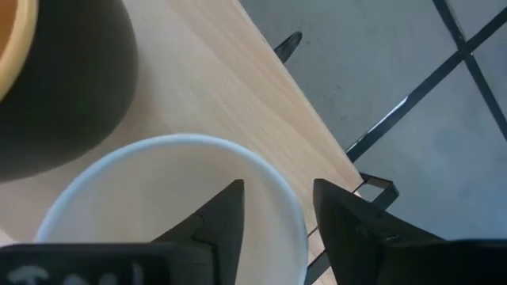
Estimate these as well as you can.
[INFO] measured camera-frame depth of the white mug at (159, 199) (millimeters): 162
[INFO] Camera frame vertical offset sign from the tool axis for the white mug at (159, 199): down
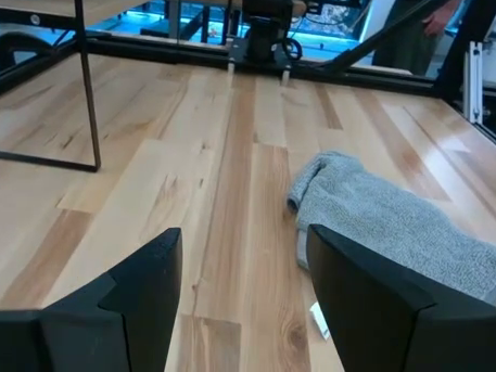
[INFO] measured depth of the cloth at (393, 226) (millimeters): 305
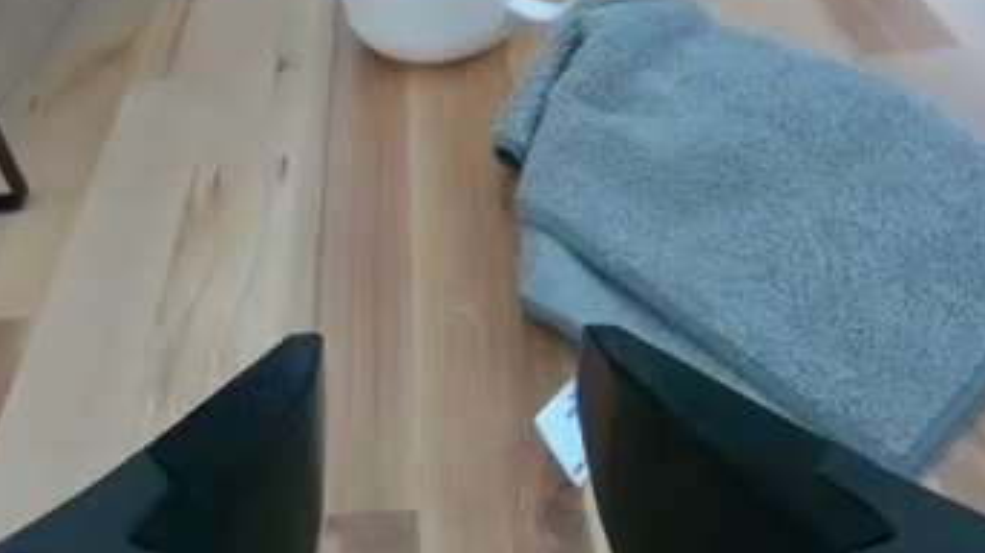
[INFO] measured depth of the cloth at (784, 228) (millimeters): 292
